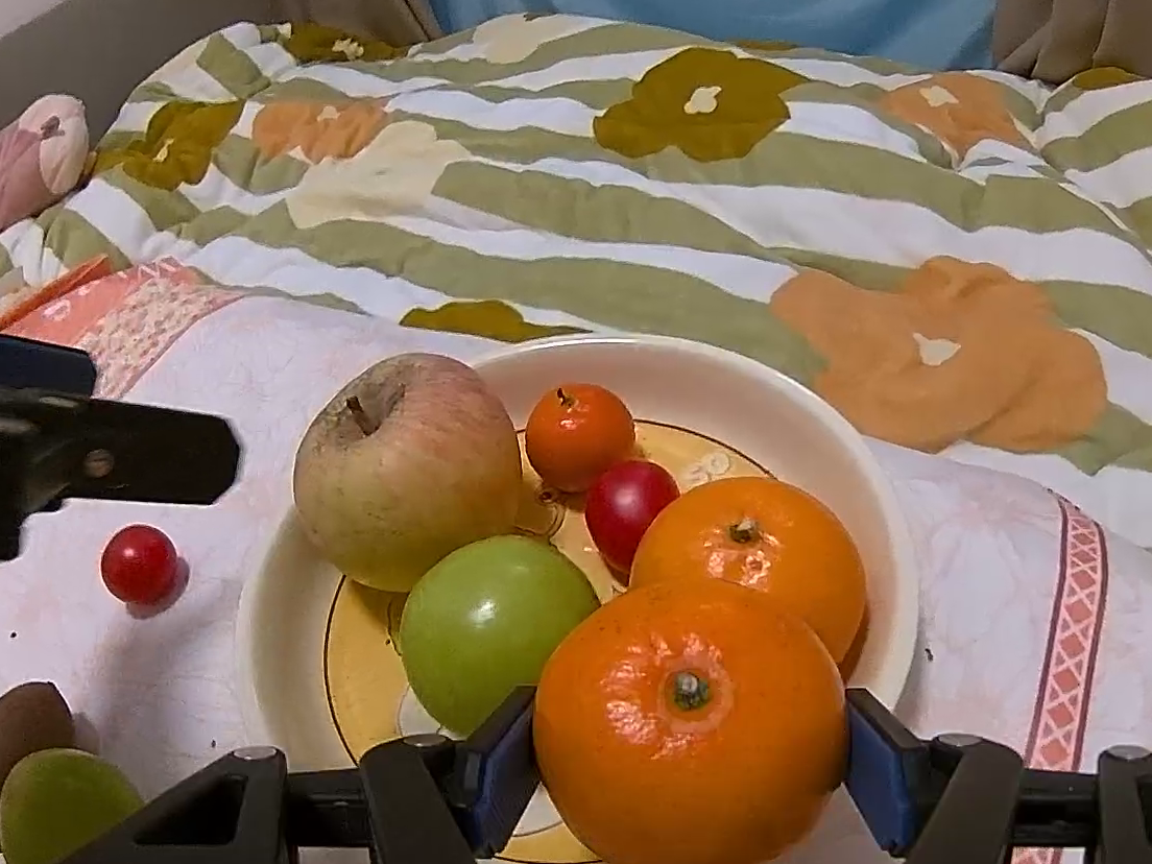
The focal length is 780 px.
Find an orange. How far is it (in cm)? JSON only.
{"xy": [688, 713], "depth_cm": 11.5}
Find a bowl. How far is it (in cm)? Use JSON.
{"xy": [322, 685], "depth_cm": 22.3}
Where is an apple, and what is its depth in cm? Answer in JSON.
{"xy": [410, 468], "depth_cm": 20.4}
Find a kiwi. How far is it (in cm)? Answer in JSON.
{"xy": [50, 726], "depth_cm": 19.7}
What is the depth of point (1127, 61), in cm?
81.4
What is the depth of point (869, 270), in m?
0.667
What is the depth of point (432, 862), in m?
0.067
